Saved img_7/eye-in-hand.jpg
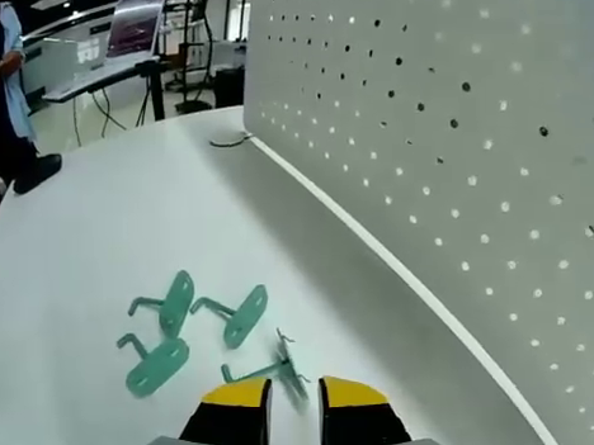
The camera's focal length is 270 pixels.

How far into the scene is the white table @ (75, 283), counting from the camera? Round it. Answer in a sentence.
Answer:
I'd say 0.16 meters.
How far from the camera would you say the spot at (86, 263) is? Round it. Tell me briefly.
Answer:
Around 0.18 meters.
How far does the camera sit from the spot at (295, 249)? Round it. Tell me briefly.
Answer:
Roughly 0.22 meters from the viewpoint.
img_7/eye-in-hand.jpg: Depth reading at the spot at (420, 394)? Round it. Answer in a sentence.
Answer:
The camera is 0.13 meters from the spot at (420, 394).
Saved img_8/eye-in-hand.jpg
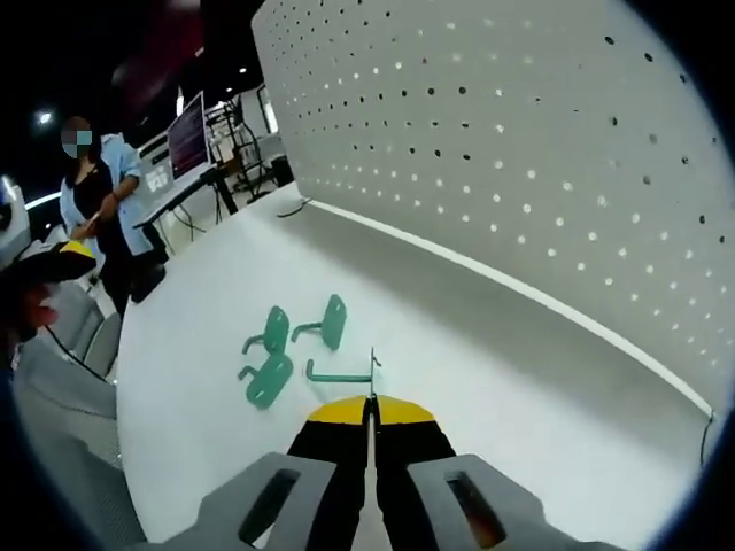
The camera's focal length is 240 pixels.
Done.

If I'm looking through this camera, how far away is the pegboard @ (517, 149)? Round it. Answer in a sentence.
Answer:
It's about 0.12 meters away.
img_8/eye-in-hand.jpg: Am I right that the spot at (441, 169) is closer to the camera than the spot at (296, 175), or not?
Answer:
yes
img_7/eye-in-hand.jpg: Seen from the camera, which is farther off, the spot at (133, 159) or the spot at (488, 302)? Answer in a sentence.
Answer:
The spot at (133, 159) lies farther out.
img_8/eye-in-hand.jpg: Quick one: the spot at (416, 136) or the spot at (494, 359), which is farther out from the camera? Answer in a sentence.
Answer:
It's the spot at (416, 136).
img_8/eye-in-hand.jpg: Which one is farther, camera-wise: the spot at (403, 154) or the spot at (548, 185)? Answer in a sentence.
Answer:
The spot at (403, 154) is farther.
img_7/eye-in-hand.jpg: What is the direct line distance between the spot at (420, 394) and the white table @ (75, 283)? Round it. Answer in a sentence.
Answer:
I get 0.27 meters.
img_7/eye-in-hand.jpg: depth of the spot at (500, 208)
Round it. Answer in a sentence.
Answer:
I'd say 0.12 meters.
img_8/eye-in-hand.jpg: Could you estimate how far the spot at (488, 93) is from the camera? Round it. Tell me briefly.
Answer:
0.10 meters.
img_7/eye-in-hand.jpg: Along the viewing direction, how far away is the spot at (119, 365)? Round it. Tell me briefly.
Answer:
Close to 0.12 meters.
